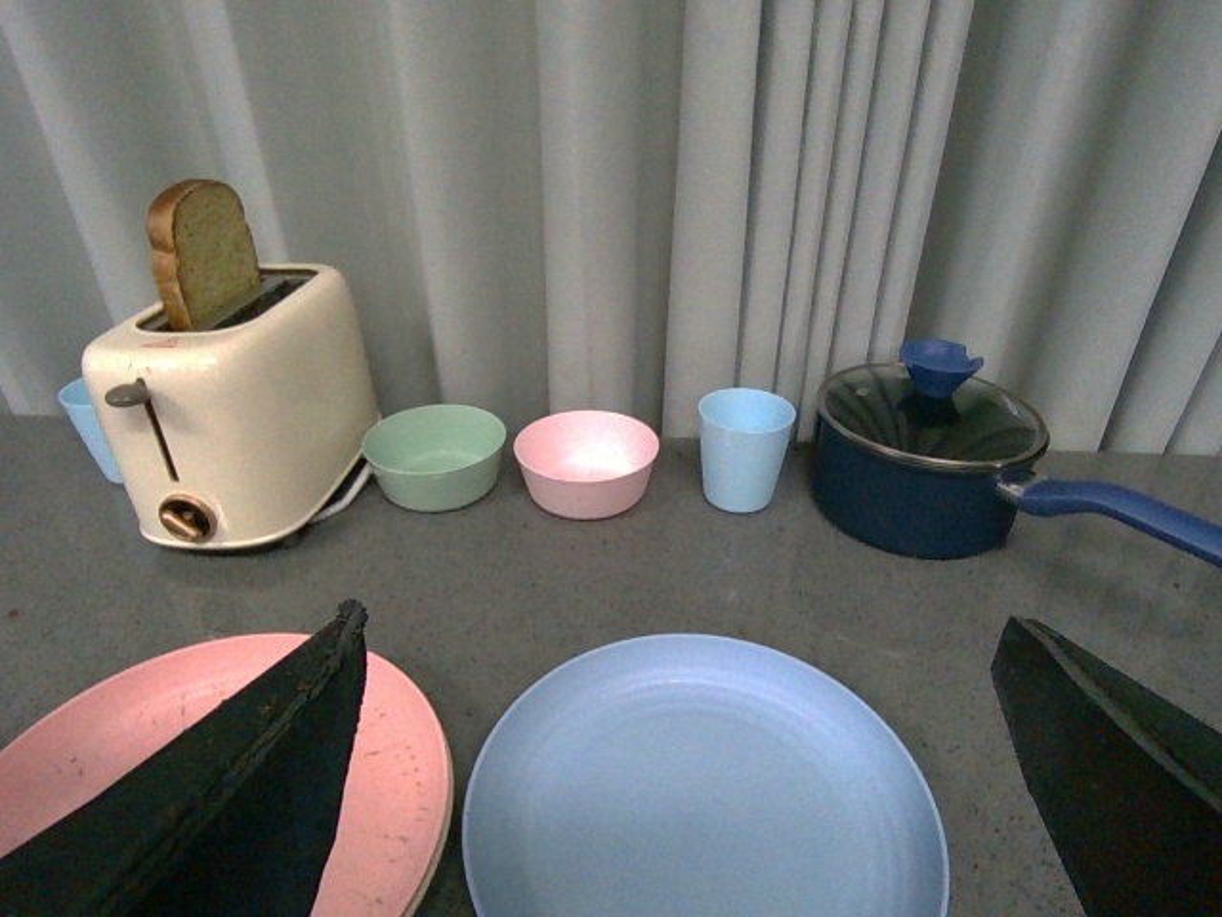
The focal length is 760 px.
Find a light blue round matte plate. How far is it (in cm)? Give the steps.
Location: (676, 774)
Edges: (472, 775), (921, 775)
Span in pixels = 921 - 472 = 449 px
Physical span: about 22.1 cm
Distance from the camera = focal length * physical span / span in pixels = 760 * 22.1 / 449 = 37.4 cm
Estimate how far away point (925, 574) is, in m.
0.553
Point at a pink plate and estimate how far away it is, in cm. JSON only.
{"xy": [86, 744], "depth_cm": 39.2}
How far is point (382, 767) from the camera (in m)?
0.393
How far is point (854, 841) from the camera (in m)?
0.368
